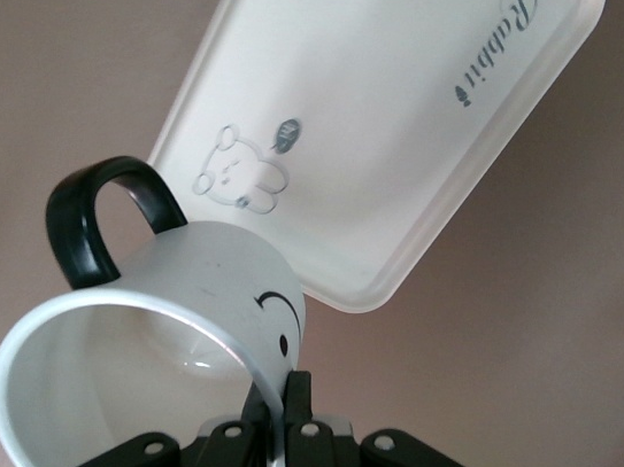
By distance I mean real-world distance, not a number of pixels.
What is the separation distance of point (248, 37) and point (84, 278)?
0.232 metres

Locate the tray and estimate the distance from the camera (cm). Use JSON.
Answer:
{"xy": [400, 119], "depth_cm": 32.7}

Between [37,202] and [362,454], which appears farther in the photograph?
[37,202]

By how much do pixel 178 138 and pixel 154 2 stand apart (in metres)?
0.092

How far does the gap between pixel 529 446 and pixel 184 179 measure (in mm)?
430

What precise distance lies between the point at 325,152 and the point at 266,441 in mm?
240

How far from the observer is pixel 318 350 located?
41.1cm

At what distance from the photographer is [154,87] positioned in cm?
32.0

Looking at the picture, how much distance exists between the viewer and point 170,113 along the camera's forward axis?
32.6 centimetres

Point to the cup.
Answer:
(171, 327)

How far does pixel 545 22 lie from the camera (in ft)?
0.987

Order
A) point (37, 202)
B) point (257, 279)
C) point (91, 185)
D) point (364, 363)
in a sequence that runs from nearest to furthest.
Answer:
point (91, 185) < point (257, 279) < point (37, 202) < point (364, 363)

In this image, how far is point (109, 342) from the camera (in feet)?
0.642

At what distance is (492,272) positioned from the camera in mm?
378

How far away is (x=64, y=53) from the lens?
1.022 ft

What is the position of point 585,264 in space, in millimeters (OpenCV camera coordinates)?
(231, 26, 374)

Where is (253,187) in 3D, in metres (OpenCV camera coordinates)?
(-0.046, -0.036, 0.347)

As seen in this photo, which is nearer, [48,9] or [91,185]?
[91,185]

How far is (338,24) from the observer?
0.991 ft
